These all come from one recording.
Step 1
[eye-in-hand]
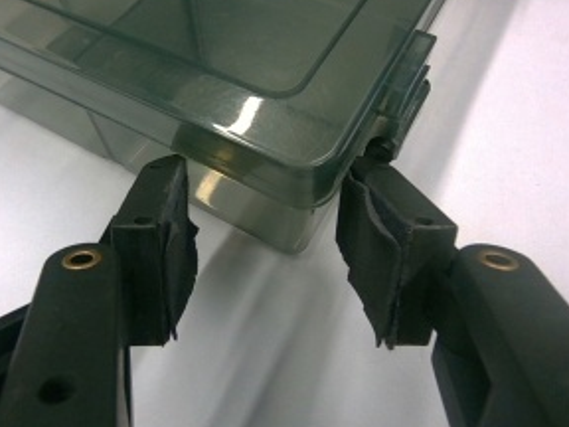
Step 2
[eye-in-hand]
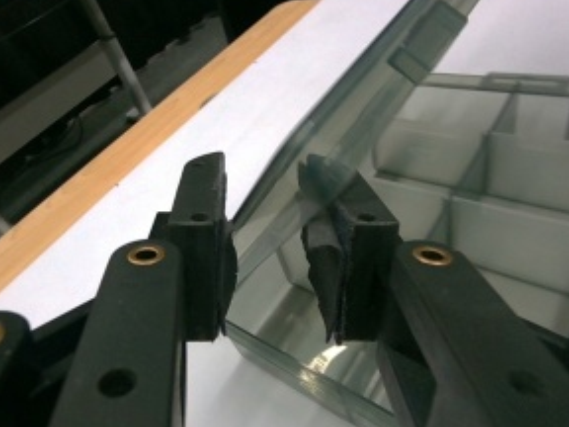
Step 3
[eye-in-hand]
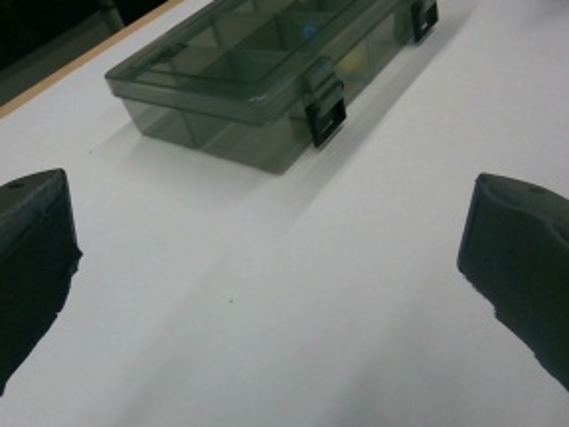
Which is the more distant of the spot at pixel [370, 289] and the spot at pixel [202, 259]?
The spot at pixel [202, 259] is more distant.
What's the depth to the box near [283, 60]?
The box near [283, 60] sits about 21.2 centimetres away.
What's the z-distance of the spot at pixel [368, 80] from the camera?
Maybe 26.4 centimetres.
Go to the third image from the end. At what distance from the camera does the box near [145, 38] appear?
It's roughly 8.7 centimetres from the lens.
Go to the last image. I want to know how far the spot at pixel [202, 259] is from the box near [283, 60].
That's roughly 10.5 centimetres.
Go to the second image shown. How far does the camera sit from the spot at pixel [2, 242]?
36.1 centimetres, roughly.
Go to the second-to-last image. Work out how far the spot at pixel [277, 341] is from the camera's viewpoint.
Depth: 20.8 centimetres.
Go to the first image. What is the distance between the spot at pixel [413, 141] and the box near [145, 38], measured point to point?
Around 8.9 centimetres.
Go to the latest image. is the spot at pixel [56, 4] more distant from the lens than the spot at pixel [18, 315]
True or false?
true
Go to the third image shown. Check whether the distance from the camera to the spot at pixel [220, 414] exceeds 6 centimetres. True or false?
true
